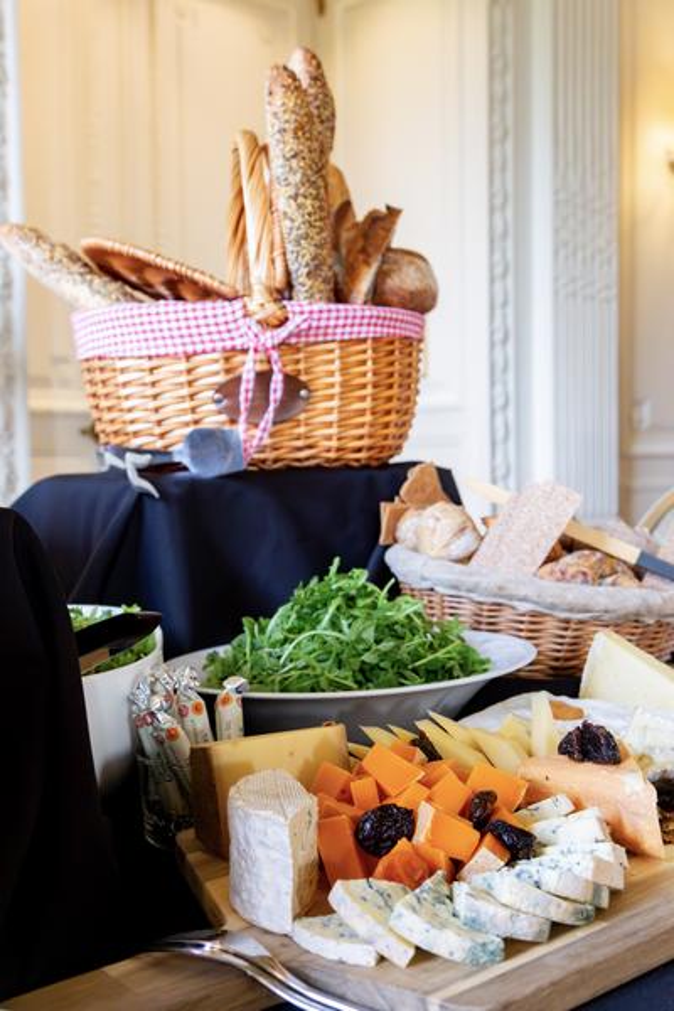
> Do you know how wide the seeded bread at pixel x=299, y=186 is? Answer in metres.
0.06 meters
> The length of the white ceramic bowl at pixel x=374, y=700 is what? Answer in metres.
0.33 meters
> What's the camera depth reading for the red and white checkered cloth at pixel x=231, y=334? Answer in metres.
2.05 meters
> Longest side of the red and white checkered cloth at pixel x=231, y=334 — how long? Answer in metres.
0.43 meters
